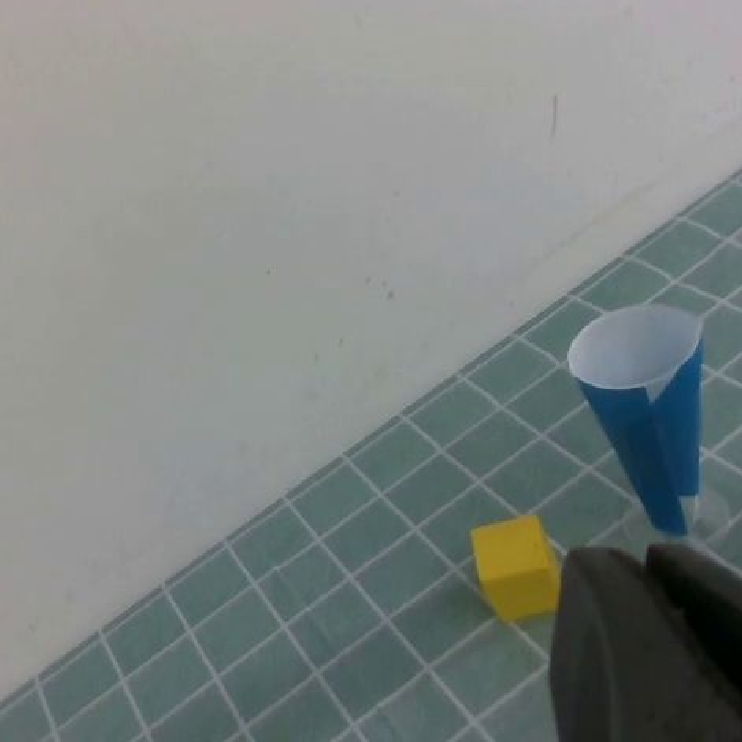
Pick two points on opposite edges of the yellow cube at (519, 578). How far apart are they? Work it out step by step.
Actual size ≈ 5.0 cm
Edge pixels: (505, 522), (529, 615)
Apparent size = √((529 − 505)² + (615 − 522)²) = 96 px
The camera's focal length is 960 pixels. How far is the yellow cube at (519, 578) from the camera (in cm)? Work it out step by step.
Depth = focal length × actual size ÷ apparent size = 960 × 5.0 ÷ 96 = 50.0 cm
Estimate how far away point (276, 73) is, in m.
0.540
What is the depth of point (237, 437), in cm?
64.0
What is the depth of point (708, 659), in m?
0.088
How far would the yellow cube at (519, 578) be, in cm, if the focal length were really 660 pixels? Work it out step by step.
Depth = focal length × actual size ÷ apparent size = 660 × 5.0 ÷ 96 = 34.4 cm
